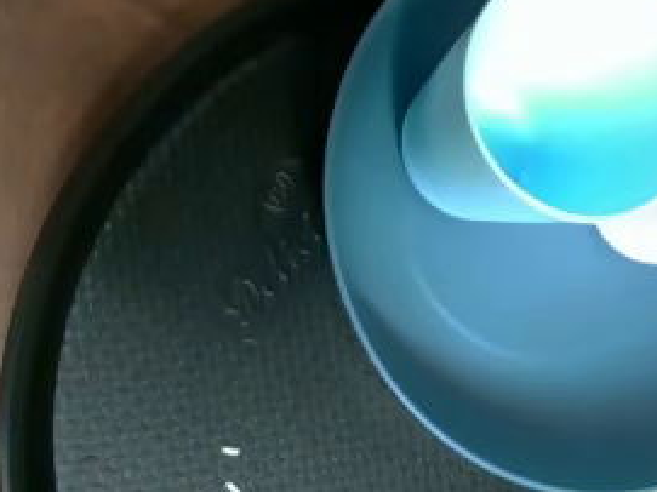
Relative to the camera, is the spot at [52, 219] farther off than the spot at [357, 381]? Return a boolean. -> false
Is the spot at [590, 323] or is the spot at [107, 255] the farther one from the camera? -> spot at [590, 323]
At what distance from the camera does the spot at [418, 413] appear? (in cm) -> 26.4
The spot at [42, 330] is how far from the camera? (in cm) -> 25.7
